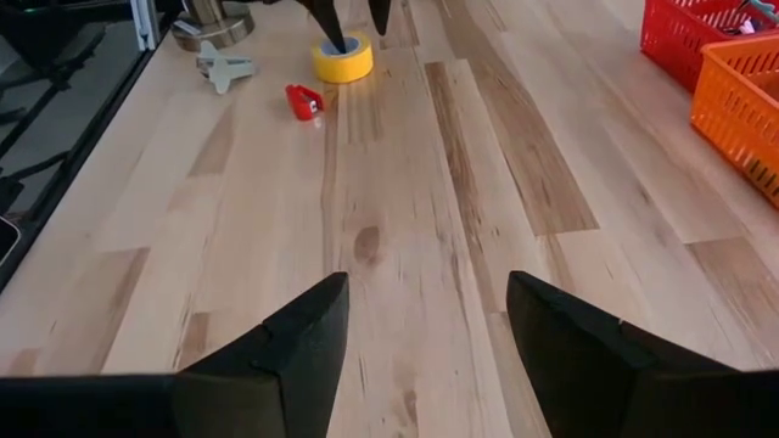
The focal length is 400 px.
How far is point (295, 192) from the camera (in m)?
0.302
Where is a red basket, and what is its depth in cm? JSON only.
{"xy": [685, 23], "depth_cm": 32.1}
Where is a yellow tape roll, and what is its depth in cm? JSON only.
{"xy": [347, 67], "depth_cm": 38.8}
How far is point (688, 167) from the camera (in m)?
0.285
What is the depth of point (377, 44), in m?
0.440
